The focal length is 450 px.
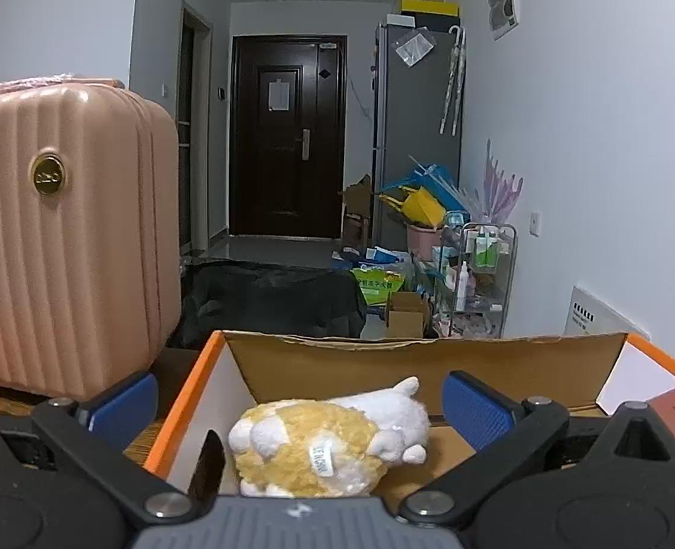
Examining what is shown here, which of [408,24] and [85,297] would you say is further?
[408,24]

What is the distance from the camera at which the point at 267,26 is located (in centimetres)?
404.7

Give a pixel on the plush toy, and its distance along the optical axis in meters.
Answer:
[334,443], 0.172 meters

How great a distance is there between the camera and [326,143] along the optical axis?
4438 mm

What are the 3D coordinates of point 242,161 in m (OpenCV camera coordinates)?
(-0.975, -1.175, 4.475)

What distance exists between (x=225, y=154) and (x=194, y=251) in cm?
122.9

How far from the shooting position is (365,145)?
4437 mm

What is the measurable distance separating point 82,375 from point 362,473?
0.212m

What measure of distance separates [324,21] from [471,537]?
4755 mm

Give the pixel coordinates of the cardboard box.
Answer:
(423, 344)

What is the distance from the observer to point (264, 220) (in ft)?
15.294

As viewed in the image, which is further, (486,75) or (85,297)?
(486,75)

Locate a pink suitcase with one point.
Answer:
[17,236]

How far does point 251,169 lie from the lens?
4498 mm

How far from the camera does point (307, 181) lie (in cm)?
454.2

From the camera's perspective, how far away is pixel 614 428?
80 mm

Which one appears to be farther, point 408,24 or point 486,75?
point 408,24

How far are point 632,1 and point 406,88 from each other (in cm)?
189.1

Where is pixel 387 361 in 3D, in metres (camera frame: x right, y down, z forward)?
(0.035, 0.060, 0.304)

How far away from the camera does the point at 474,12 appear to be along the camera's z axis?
7.331ft
